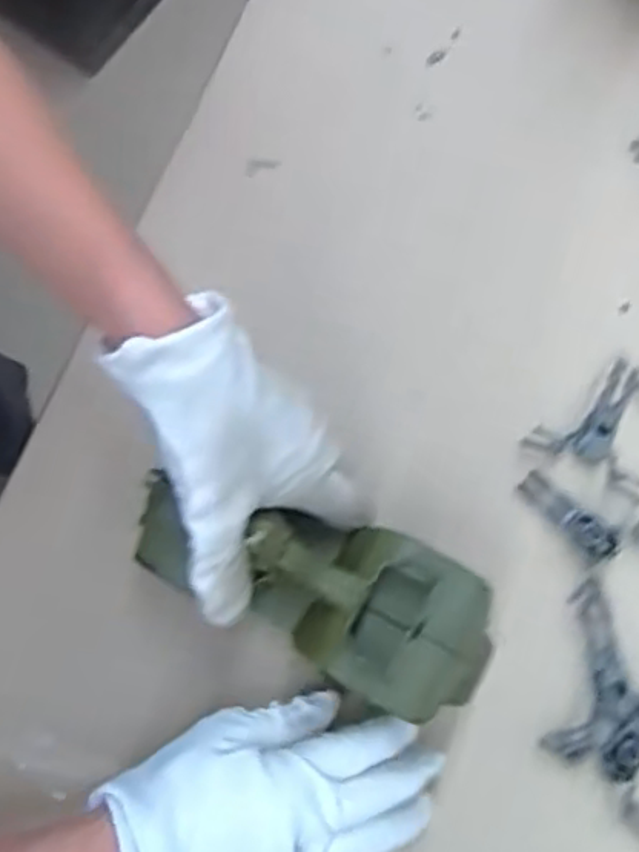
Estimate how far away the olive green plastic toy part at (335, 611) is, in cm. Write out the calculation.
Edge pixels: (146, 486), (483, 676)
True size: about 19.6 cm
Size in pixels = sqrt((483 - 146)^2 + (676 - 486)^2) = 387 px
Focal length: about 880 px
Depth = focal length * true size / size in pixels = 880 * 19.6 / 387 = 44.6 cm
